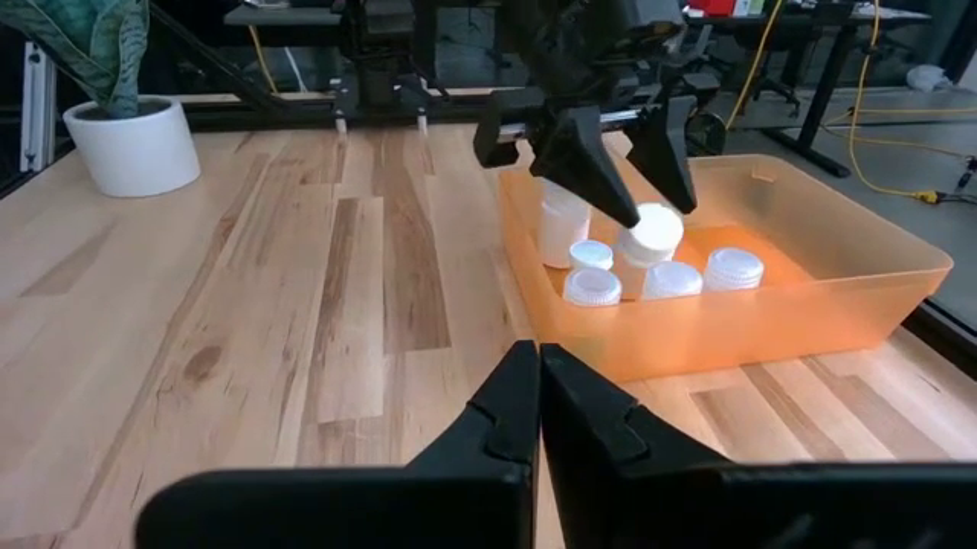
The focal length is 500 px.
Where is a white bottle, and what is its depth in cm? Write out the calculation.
Position in the image: (649, 241)
Edges: (620, 233), (658, 261)
Apparent span = √((658 - 620)² + (261 - 233)²) = 47 px
Actual span ≈ 2.8 cm
Depth = focal length × actual span / apparent span = 500 × 2.8 / 47 = 29.8 cm
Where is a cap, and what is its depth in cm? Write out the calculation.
Position in the image: (591, 288)
Edges: (565, 286), (622, 286)
Apparent span = 622 - 565 = 57 px
Actual span ≈ 3.2 cm
Depth = focal length × actual span / apparent span = 500 × 3.2 / 57 = 28.1 cm
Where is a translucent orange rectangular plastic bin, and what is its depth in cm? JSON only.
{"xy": [751, 197], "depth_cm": 45.0}
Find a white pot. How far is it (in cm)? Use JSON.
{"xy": [138, 150], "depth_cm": 46.3}
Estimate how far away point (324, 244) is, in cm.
42.4
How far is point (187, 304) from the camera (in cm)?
35.2
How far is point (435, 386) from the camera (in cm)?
29.6
